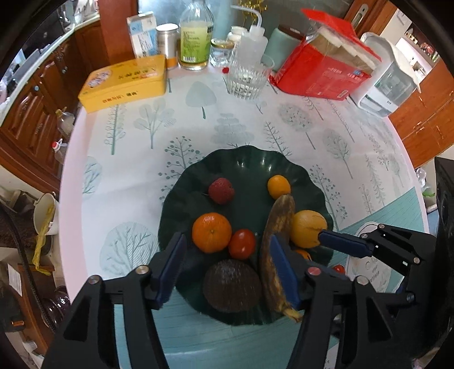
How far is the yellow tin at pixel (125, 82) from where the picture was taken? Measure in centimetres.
That's 23.1 cm.
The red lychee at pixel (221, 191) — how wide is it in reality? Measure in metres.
About 0.032 m across.
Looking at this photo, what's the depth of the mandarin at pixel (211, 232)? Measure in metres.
Looks like 0.184 m.
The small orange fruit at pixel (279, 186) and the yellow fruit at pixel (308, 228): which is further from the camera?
That's the small orange fruit.
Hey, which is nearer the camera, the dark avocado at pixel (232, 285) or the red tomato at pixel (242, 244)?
the dark avocado
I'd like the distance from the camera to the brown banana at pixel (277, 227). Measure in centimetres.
That's 19.4 cm.
